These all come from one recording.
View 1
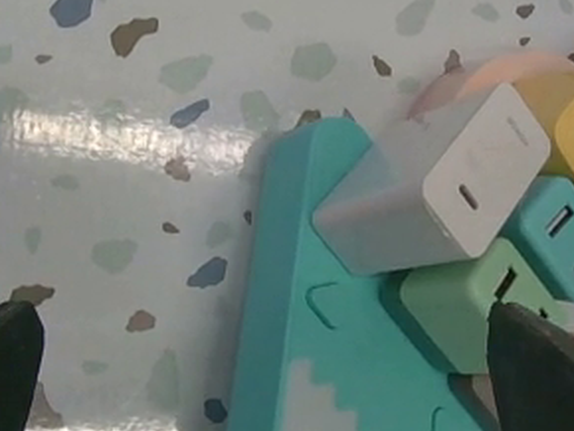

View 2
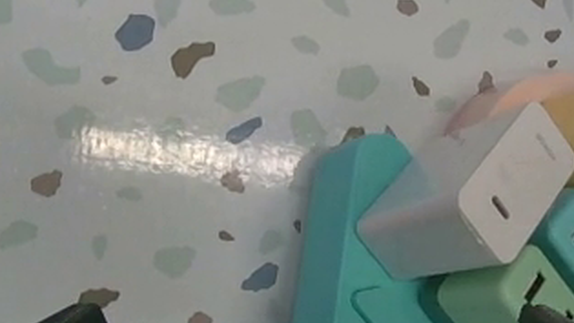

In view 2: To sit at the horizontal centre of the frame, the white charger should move left.
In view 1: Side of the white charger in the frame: right.
